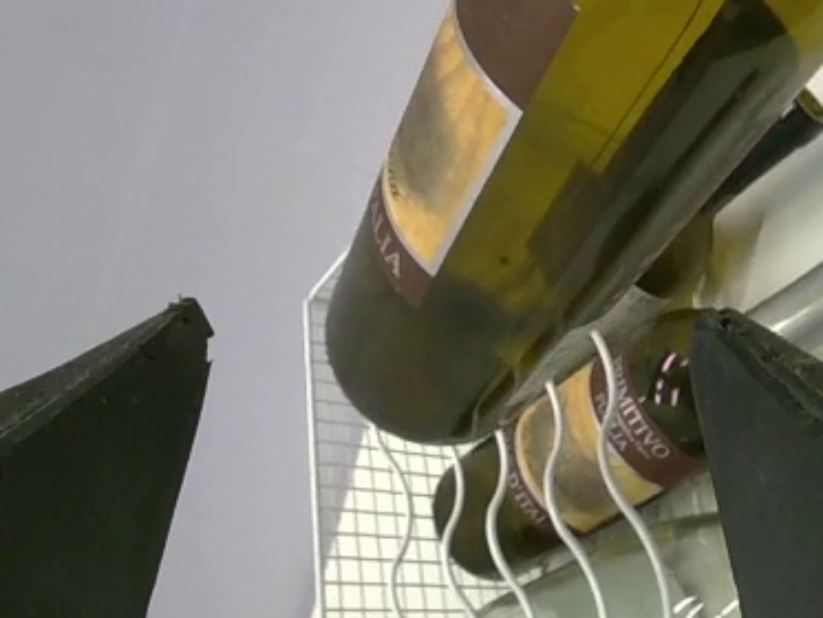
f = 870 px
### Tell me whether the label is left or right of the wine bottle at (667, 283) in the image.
left

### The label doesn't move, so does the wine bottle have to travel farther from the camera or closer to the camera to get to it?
closer

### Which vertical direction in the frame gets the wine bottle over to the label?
up

